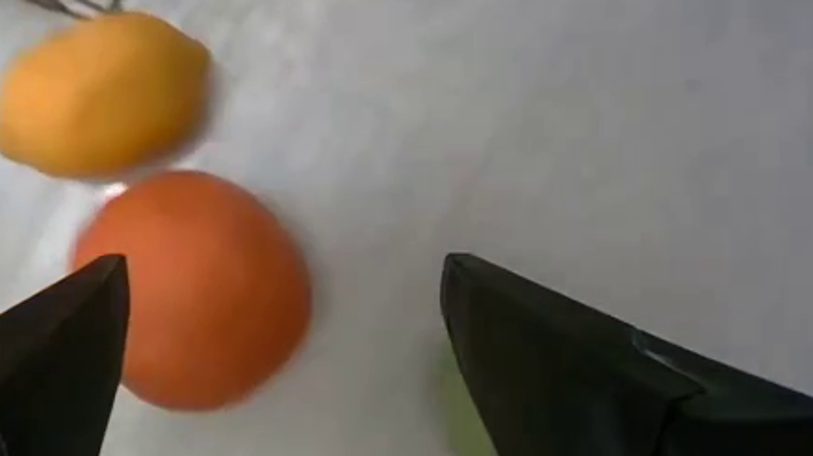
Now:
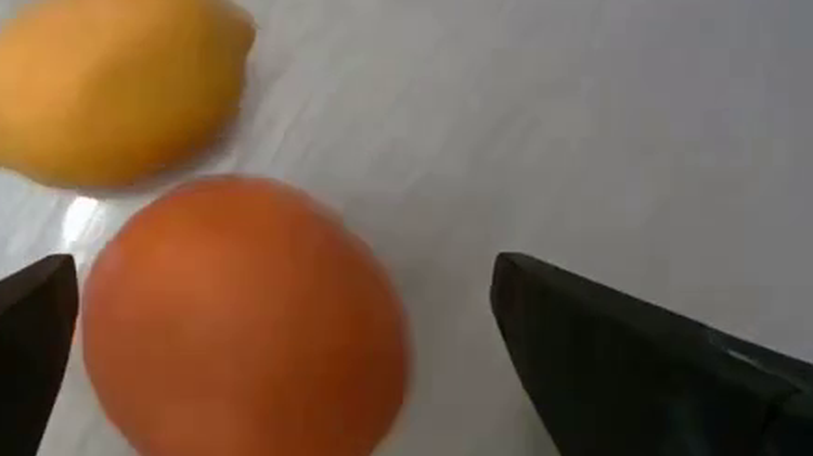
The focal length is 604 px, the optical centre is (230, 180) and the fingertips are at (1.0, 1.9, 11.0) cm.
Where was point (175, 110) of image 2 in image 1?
[143, 122]
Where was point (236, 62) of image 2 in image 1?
[197, 83]
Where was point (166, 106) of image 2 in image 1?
[136, 119]
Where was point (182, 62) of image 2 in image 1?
[148, 87]
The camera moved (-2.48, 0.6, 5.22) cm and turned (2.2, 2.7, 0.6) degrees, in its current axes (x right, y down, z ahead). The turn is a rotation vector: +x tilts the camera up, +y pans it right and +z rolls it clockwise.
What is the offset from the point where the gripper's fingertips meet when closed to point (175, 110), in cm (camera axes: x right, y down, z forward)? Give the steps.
In image 1: (143, 122)
Lens distortion: small
With the camera's turn undone = (143, 122) rotated by (-2.2, -2.7, -0.6) degrees = (114, 146)
Shift in x = 114 - 175 = -61 px
Pixels from centre = 114 - 230 = -116 px
Depth = (focal length * move right - pixels from centre * move ahead) / shift = (604 * (-2.48) - (-116) * 5.22) / (-61) = (-1497.92 - (-605.52)) / (-61) = -892.4 / (-61) = 14.6 cm
Right of the camera = (x - centre x) * depth / focal length = (175 - 230) * 14.6 / 604 = -1.3 cm
Down from the camera = (y - centre y) * depth / focal length = (110 - 180) * 14.6 / 604 = -1.7 cm
Offset = (right, down, depth) - fingertips = (-1.3, -1.7, 14.6) - (1.0, 1.9, 11.0) = (-2.3, -3.6, 3.6) cm
Between the fingers? no
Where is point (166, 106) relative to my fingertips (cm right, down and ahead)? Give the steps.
In image 1: (136, 119)
Lens distortion: small
With the camera's turn undone = (136, 119) rotated by (-2.2, -2.7, -0.6) degrees = (106, 143)
Shift in x = 106 - 166 = -60 px
Pixels from centre = 106 - 230 = -124 px
Depth = (focal length * move right - pixels from centre * move ahead) / shift = (604 * (-2.48) - (-124) * 5.22) / (-60) = (-1497.92 - (-647.28)) / (-60) = -850.64 / (-60) = 14.2 cm
Right of the camera = (x - centre x) * depth / focal length = (166 - 230) * 14.2 / 604 = -1.5 cm
Down from the camera = (y - centre y) * depth / focal length = (106 - 180) * 14.2 / 604 = -1.7 cm
Offset = (right, down, depth) - fingertips = (-1.5, -1.7, 14.2) - (1.0, 1.9, 11.0) = (-2.5, -3.6, 3.2) cm
Between the fingers? no
